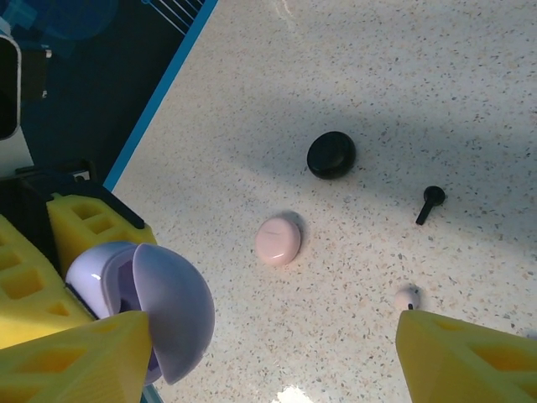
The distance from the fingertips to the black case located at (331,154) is 0.241 m.
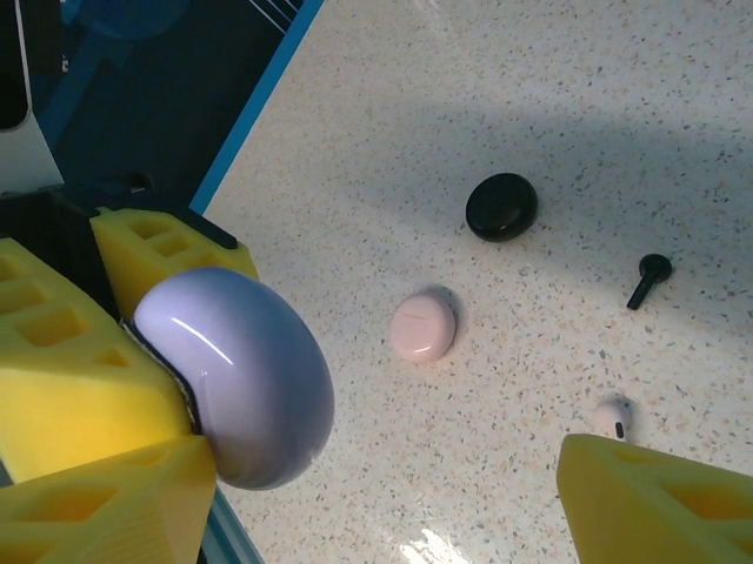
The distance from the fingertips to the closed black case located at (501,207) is 0.243 m.
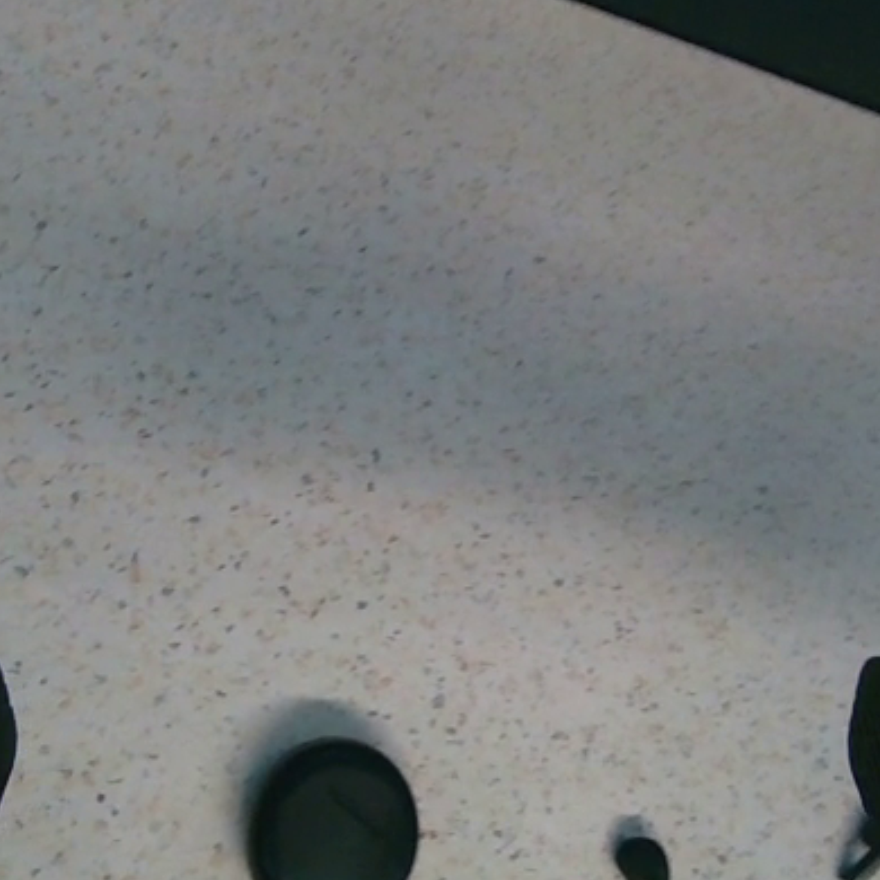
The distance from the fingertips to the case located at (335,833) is 0.169 m.
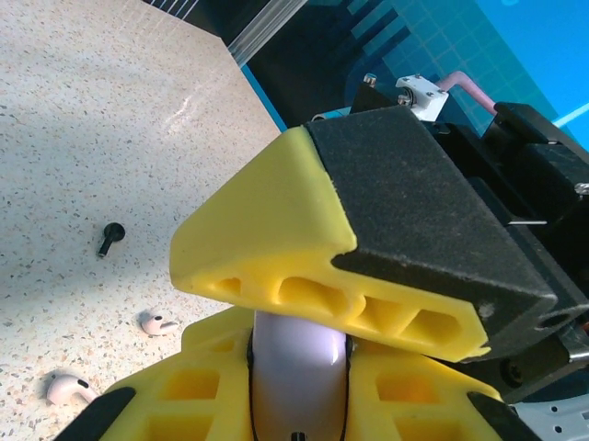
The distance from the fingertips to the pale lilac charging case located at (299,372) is 0.025 m.
